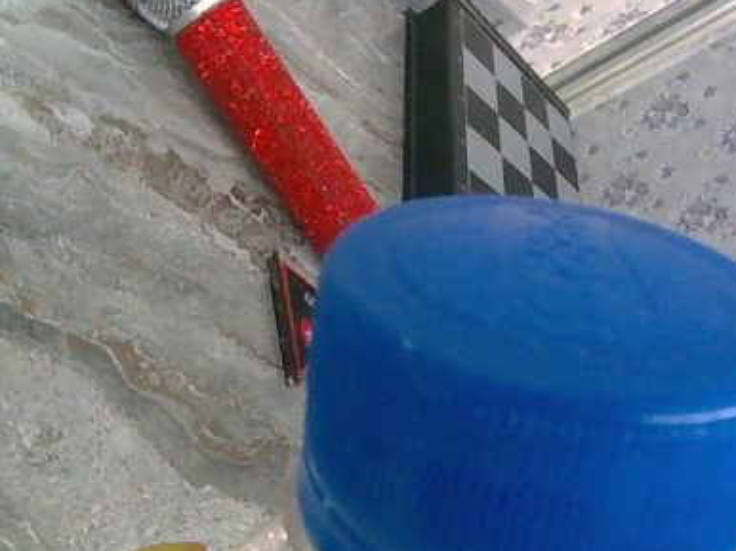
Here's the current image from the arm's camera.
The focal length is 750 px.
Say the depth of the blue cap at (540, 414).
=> 5.3 centimeters.
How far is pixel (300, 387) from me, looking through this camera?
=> 36.1 centimeters.
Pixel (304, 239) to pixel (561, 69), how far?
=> 49.6 centimeters.
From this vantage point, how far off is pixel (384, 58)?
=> 54.0 centimeters.
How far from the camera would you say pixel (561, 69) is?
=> 78.9 centimeters.
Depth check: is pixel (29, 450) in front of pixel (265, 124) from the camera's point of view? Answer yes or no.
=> Yes.
